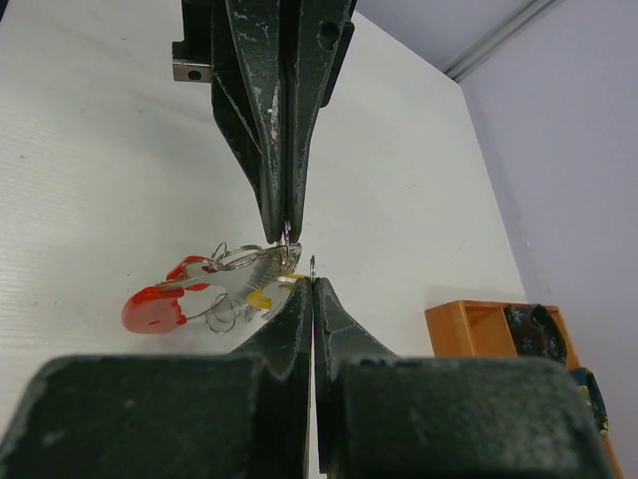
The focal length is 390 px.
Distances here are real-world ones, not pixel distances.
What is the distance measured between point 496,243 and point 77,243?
1.914 feet

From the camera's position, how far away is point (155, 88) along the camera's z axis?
33.8 centimetres

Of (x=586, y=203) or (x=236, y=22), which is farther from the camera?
(x=586, y=203)

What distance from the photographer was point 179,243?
11.70 inches

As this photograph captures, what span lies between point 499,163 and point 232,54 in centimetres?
67.8

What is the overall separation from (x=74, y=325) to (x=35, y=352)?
0.077 feet

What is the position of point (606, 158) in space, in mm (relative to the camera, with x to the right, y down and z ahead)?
(434, -125, 581)

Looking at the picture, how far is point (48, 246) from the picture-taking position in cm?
24.3

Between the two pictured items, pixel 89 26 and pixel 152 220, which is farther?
pixel 89 26

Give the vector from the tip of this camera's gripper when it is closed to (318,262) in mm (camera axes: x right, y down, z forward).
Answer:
(1, 5, 234)

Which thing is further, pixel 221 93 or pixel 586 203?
pixel 586 203

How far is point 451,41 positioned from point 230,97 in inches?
30.06

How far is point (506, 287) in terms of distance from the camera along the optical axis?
0.59 meters

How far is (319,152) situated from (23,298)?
0.31 metres

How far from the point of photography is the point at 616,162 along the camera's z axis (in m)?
0.57

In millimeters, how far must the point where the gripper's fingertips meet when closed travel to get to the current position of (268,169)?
48

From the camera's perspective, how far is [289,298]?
4.62 inches

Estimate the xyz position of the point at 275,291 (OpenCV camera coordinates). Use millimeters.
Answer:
(-21, 25, 190)

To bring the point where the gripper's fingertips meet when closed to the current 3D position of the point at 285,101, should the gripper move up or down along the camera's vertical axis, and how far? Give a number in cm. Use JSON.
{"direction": "up", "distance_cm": 7.0}

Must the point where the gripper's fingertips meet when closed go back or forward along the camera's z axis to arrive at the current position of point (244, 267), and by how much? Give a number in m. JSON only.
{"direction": "forward", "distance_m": 0.033}

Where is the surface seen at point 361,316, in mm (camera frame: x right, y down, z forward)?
(42, 75, 383)

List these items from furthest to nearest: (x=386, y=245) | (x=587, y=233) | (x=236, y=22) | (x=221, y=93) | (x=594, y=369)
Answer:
(x=587, y=233)
(x=594, y=369)
(x=386, y=245)
(x=221, y=93)
(x=236, y=22)

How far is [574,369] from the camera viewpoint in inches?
19.40

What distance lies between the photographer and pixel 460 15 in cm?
72.9

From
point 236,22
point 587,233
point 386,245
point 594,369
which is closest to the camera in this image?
point 236,22

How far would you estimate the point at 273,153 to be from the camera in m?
0.15

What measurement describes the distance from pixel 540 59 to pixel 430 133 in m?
0.27
